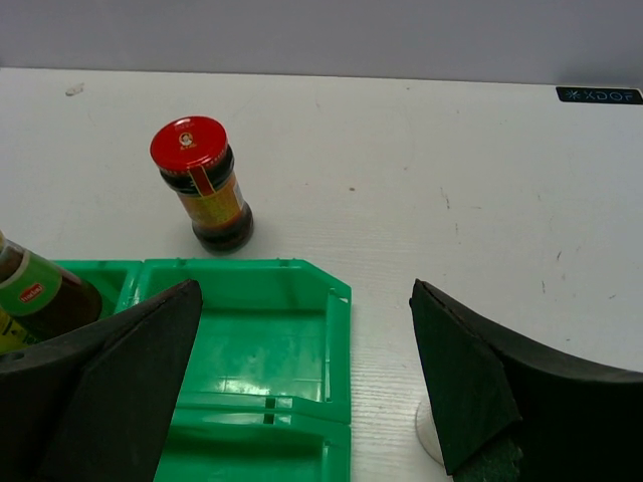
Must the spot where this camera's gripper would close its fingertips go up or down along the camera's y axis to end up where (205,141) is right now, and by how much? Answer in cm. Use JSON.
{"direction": "up", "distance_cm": 10.7}

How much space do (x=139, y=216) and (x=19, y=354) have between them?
420 millimetres

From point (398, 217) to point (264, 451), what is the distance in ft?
0.893

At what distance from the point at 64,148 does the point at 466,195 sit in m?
0.532

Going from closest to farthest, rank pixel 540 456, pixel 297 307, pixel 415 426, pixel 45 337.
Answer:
pixel 540 456
pixel 45 337
pixel 415 426
pixel 297 307

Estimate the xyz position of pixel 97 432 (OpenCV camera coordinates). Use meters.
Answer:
(-0.047, 0.039, 0.082)

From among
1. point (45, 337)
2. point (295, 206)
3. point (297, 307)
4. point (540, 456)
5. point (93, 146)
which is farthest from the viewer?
point (93, 146)

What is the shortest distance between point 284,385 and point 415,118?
1.256 ft

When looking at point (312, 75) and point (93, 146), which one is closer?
point (93, 146)

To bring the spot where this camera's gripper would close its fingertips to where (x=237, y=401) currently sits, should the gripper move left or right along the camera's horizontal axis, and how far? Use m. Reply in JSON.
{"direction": "left", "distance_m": 0.052}

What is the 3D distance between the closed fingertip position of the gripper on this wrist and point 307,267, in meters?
0.184

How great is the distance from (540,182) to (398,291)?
230mm

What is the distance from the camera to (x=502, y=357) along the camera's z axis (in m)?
0.078

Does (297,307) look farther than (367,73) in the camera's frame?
No

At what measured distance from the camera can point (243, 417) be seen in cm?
26.7

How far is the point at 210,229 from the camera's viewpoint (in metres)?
0.397

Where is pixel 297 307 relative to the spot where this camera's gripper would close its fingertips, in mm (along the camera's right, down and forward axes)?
(-17, 43, 238)

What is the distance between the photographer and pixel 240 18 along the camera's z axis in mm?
537

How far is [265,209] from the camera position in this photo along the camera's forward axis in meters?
0.461

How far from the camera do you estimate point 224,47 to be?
1.882 ft

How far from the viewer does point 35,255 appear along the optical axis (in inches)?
10.24

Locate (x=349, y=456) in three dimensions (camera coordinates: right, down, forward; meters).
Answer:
(0.021, 0.158, 0.294)

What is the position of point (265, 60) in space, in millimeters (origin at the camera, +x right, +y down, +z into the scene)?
(-84, -278, 584)

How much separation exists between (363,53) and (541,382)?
1.899ft

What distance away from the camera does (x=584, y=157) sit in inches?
18.99

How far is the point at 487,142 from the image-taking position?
50.3cm

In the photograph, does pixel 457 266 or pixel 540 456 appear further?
pixel 457 266
